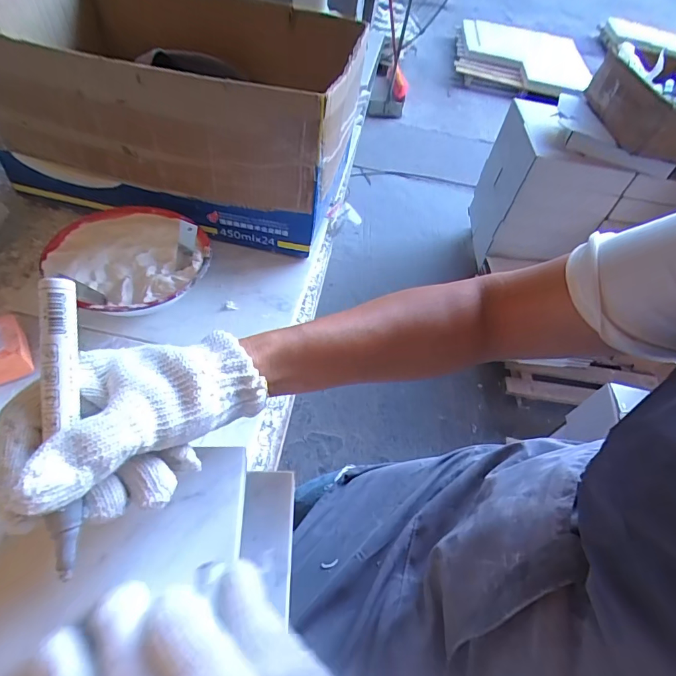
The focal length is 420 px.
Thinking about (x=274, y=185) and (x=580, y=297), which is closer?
(x=580, y=297)

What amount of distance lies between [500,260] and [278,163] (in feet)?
4.257

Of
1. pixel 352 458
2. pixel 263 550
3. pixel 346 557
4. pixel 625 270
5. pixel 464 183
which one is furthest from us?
pixel 464 183

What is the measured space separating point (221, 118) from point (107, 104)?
128mm

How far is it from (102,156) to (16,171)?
6.05 inches

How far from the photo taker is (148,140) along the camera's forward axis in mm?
469

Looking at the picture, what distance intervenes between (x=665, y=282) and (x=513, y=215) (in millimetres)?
1336

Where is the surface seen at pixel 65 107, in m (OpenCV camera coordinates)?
(-0.296, -0.251, 0.459)

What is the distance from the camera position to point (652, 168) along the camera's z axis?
4.256 feet

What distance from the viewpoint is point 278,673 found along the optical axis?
17.1 centimetres

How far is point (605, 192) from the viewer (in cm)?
136.4

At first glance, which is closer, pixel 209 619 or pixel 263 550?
pixel 209 619

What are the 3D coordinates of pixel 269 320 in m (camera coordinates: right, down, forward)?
(-0.081, -0.021, 0.498)

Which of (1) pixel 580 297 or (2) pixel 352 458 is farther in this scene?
(2) pixel 352 458

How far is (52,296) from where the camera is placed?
19.7cm

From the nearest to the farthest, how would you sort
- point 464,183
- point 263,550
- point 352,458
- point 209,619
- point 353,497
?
point 209,619
point 263,550
point 353,497
point 352,458
point 464,183

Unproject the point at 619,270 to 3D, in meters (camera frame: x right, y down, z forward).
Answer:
(0.169, -0.041, 0.252)

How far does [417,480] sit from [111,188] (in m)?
0.530

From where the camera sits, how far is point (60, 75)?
435 millimetres

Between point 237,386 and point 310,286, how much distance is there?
32.7cm

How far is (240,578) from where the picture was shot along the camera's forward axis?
0.200 meters

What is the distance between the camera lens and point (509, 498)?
360mm

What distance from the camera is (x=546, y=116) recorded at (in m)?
1.493
